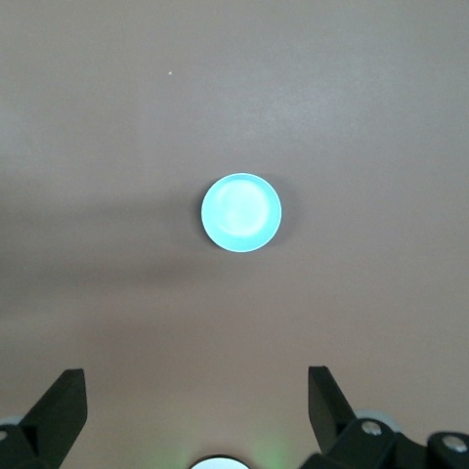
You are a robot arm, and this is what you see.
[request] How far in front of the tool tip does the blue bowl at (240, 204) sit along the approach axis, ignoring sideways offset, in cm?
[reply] 44.3cm ahead.
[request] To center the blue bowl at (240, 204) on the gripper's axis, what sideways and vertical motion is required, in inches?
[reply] The gripper should go 1.7in right and 2.3in up.
